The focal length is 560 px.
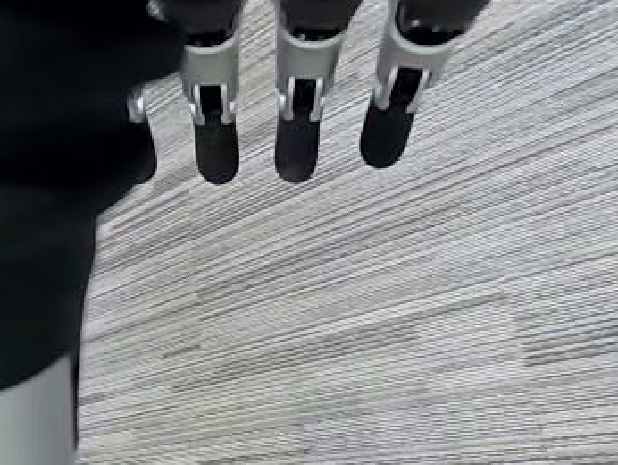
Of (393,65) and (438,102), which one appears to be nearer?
(393,65)

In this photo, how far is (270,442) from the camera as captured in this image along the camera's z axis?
2.325ft

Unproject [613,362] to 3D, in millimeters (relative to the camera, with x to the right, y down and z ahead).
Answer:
(269, 120, 570)

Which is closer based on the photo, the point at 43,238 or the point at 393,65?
the point at 43,238

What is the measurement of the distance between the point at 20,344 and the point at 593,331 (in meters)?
0.604

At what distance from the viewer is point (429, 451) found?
62.0cm

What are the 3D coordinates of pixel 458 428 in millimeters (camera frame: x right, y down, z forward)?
(152, 204, 614)

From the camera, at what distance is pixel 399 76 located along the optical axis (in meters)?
0.156

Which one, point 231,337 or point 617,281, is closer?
point 617,281

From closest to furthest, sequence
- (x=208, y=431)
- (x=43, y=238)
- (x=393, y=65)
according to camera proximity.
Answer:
(x=43, y=238)
(x=393, y=65)
(x=208, y=431)

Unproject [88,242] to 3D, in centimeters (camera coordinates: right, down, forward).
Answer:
(-2.6, 0.1, 6.4)

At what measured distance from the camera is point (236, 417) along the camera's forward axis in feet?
2.434

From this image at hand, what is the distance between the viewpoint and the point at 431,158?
0.702m

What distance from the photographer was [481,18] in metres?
0.718

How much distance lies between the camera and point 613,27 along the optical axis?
0.647m

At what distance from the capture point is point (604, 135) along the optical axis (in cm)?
62.1

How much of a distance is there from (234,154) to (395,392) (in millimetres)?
516

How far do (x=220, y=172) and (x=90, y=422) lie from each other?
830 millimetres

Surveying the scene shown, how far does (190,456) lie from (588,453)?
47.6cm

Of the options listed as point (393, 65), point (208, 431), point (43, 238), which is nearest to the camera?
point (43, 238)

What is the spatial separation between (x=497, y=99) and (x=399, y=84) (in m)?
0.559

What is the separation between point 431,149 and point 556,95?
0.414 ft

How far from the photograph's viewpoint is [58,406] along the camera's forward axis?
0.228 feet
